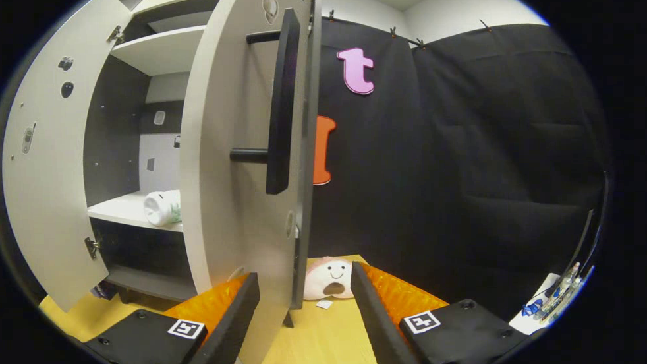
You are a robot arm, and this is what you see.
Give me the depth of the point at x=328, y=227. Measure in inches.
approximately 38.1 inches

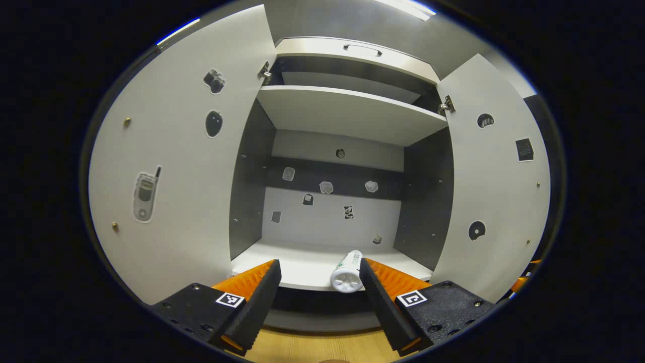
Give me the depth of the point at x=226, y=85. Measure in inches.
approximately 6.8 inches

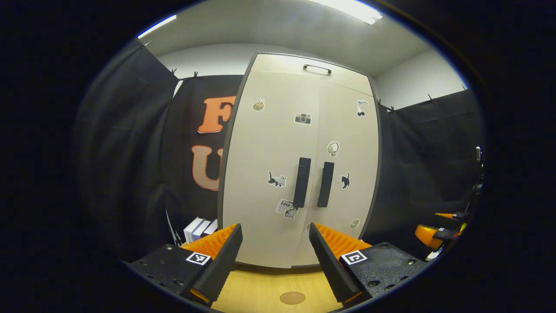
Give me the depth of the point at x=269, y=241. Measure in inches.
approximately 14.3 inches

